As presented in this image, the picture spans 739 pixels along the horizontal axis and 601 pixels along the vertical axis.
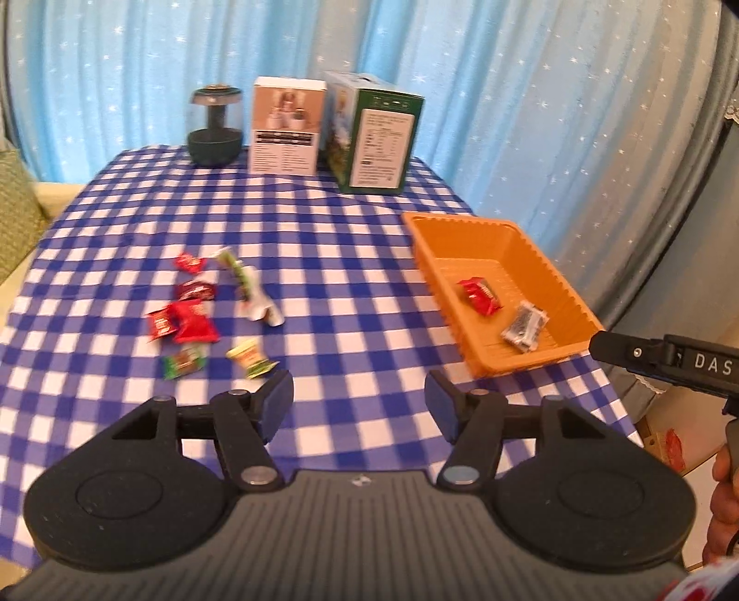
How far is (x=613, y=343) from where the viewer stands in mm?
167

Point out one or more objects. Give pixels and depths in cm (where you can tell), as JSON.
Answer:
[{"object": "table", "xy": [351, 259], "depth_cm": 48.6}, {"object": "red packet", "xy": [478, 296], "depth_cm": 43.5}, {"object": "clear dark-seed packet", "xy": [524, 327]}, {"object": "orange tray", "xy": [513, 236], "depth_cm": 52.6}]

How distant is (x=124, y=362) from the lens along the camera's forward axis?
29.1 cm

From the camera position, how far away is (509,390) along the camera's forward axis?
0.36 metres

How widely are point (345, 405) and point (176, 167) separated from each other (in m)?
0.61

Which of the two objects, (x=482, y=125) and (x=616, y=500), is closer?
(x=616, y=500)

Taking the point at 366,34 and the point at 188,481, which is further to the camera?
the point at 366,34

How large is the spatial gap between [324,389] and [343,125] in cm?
46.8

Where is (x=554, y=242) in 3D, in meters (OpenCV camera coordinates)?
(0.715, -0.187, 1.120)

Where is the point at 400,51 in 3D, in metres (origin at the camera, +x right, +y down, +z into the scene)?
(0.100, -0.608, 0.714)

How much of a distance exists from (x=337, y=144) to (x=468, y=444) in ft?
2.08

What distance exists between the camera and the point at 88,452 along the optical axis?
5.3 cm

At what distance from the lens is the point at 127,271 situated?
0.38 m

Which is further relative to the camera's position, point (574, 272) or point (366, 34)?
point (574, 272)

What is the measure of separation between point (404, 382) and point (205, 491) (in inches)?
12.18

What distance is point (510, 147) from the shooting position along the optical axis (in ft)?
2.85

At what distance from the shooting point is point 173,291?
14.81 inches

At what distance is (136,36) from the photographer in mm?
627
